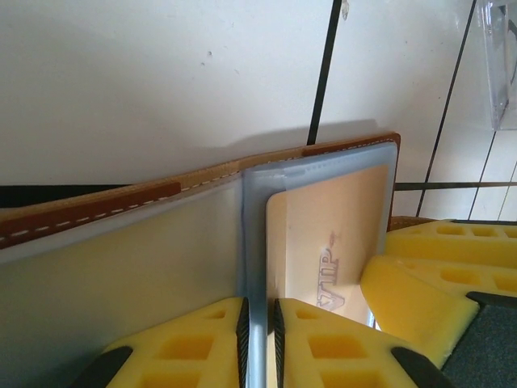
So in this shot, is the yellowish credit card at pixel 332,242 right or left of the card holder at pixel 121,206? right
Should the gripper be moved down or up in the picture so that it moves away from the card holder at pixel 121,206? down
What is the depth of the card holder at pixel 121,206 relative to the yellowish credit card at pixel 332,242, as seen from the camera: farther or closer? closer
